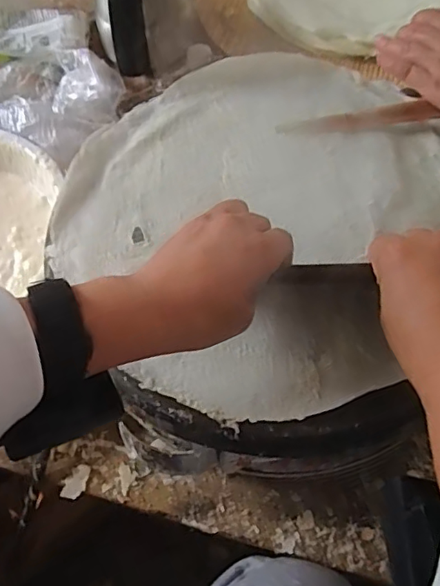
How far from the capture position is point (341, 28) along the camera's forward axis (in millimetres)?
741

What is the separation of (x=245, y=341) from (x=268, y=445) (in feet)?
0.245

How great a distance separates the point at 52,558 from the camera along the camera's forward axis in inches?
33.29

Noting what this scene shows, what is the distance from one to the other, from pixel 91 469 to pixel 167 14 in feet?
1.917

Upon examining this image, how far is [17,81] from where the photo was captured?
2.336 feet

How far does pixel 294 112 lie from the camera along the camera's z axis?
1.669 ft

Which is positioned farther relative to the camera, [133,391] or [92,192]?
[92,192]

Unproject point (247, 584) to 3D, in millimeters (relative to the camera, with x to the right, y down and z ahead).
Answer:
(22, 236, 441)

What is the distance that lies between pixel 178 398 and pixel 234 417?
0.041m

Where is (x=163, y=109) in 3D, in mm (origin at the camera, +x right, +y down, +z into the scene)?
(-54, -172, 526)

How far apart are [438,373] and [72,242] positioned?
0.991ft

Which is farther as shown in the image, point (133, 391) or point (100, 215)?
point (100, 215)

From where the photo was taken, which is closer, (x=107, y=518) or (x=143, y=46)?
(x=143, y=46)

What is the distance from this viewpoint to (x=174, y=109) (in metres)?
0.526

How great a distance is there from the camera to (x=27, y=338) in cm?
26.6

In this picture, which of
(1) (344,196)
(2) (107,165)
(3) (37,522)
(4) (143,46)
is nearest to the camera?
(1) (344,196)

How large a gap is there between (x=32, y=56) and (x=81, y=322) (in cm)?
62.3

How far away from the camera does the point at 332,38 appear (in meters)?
0.736

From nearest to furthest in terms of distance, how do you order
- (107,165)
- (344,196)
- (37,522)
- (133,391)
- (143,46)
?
1. (133,391)
2. (344,196)
3. (107,165)
4. (143,46)
5. (37,522)

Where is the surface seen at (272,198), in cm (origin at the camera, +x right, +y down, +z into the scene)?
(4.3, -7.6, 45.5)

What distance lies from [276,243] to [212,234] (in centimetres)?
4.4

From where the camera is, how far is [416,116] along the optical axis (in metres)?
0.490

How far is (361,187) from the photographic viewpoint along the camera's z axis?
0.452m
